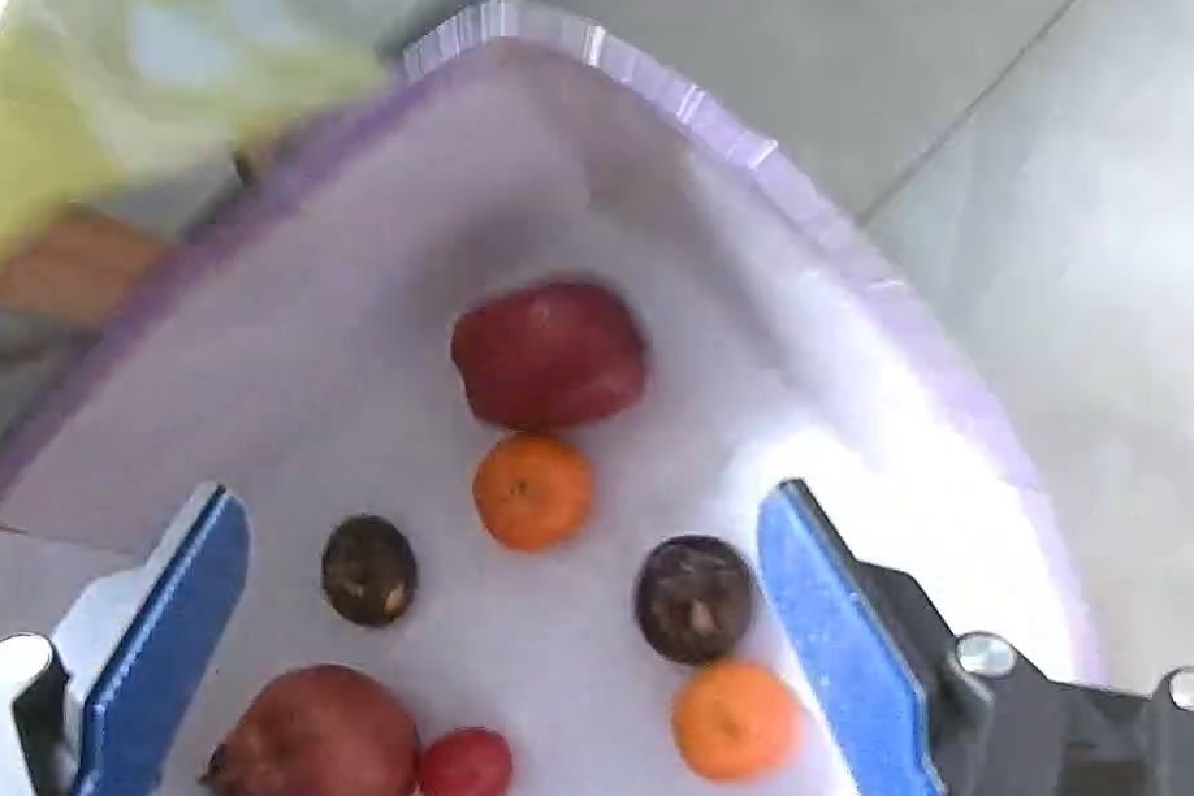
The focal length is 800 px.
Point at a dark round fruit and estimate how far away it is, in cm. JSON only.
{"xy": [368, 569], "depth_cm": 29.9}
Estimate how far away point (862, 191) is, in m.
0.69
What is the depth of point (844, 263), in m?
0.19
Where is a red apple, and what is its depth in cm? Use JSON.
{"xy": [550, 354], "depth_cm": 27.1}
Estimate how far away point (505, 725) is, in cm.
27.0
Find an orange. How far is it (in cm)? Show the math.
Position in the image: (535, 490)
Edge pixels: (472, 493), (593, 493)
Span in the image = 593 − 472 = 121 px
Physical span ≈ 4.5 cm
Depth = focal length × physical span / span in the image = 800 × 4.5 / 121 = 29.8 cm
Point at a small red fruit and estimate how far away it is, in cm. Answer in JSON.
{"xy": [466, 770], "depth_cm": 25.0}
